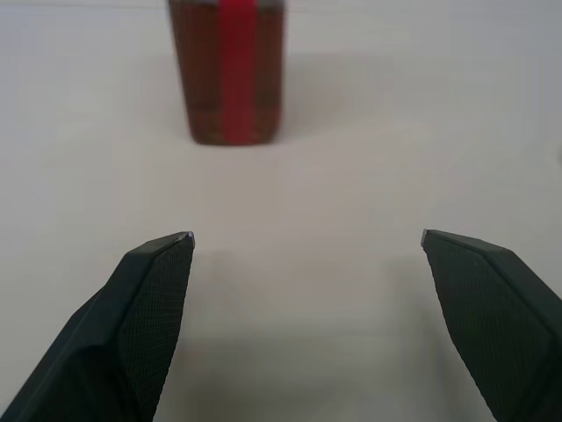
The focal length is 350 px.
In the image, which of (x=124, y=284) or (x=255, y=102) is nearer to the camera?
(x=124, y=284)

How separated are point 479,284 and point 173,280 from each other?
69 millimetres

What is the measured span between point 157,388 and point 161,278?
0.074 feet

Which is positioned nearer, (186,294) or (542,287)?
(542,287)

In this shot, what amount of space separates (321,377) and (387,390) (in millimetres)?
17

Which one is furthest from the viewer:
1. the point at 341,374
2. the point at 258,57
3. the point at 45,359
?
the point at 258,57

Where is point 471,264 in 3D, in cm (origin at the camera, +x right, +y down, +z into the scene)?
(4.3, 1.1, 7.8)

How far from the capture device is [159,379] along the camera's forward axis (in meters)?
0.072

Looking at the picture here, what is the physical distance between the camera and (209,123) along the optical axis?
0.160 m

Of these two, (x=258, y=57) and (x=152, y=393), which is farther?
(x=258, y=57)

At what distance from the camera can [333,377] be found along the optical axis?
0.300 feet

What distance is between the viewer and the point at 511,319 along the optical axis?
65 millimetres

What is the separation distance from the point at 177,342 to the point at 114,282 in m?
0.026

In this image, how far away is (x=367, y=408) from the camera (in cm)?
8.5

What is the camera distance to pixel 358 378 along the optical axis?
9.0 centimetres

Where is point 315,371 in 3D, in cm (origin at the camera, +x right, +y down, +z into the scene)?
(0.9, 4.2, 9.3)

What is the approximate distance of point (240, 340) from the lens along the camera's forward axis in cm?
9.1

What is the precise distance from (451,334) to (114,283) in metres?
0.077

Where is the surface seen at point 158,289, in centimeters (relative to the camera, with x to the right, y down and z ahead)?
(-2.6, 1.6, 7.4)

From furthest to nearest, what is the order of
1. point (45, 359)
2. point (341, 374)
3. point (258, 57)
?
1. point (258, 57)
2. point (341, 374)
3. point (45, 359)

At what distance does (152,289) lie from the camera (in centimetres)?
7.1

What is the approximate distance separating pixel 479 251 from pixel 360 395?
0.150 feet

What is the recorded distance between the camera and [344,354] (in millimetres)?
95
